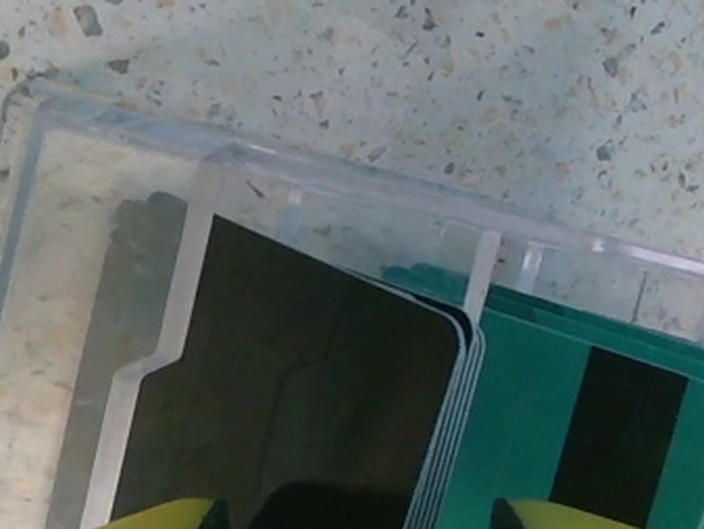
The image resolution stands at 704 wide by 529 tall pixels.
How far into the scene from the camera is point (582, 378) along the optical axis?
0.348ft

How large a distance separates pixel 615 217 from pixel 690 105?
0.03 meters

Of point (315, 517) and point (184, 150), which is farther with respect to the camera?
point (184, 150)

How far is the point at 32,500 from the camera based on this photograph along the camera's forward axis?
0.425 ft

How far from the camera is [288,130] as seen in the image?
0.445 feet

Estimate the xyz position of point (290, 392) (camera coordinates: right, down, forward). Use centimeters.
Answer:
(-0.7, 1.5, 9.8)

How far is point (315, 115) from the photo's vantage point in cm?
13.7

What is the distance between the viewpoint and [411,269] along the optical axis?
14.9cm

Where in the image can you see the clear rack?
[23,294]

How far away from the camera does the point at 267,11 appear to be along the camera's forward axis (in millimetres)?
130

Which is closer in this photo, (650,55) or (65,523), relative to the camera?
(65,523)

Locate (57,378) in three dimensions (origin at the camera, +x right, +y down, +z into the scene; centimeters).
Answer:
(-4.6, 1.8, 12.8)

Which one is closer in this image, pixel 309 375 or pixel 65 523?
pixel 309 375

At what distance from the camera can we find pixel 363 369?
0.298ft

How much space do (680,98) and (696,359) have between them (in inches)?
3.35

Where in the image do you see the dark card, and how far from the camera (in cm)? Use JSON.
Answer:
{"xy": [307, 378], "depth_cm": 9.7}

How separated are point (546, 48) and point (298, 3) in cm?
5.1

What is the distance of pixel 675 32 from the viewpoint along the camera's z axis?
0.17m
